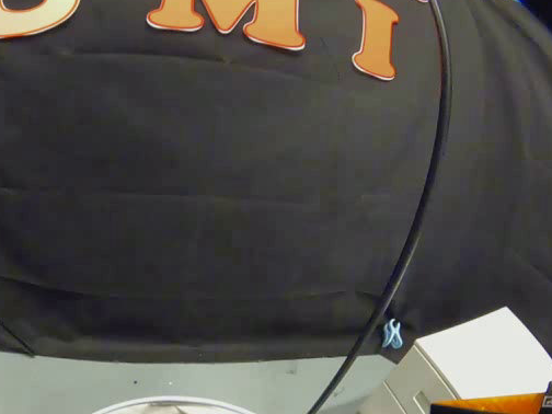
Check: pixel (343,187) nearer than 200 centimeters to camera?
yep
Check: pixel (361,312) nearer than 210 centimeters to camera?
yep
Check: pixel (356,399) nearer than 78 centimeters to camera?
nope
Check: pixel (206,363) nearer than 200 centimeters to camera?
yep
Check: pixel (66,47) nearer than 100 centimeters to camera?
yep
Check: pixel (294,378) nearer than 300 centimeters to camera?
yep
